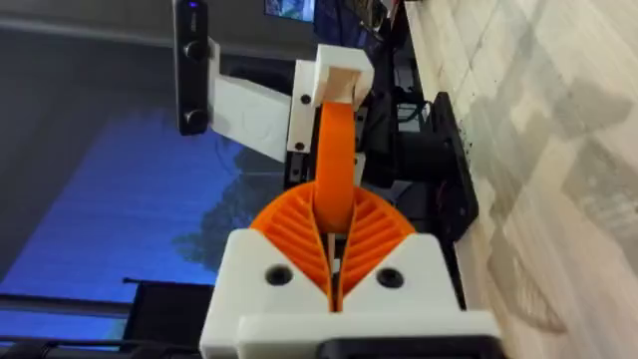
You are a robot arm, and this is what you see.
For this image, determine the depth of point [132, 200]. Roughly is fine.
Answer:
8 ft
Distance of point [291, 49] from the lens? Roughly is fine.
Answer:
14 ft
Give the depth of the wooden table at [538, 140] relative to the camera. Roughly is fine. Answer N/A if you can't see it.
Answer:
1 ft
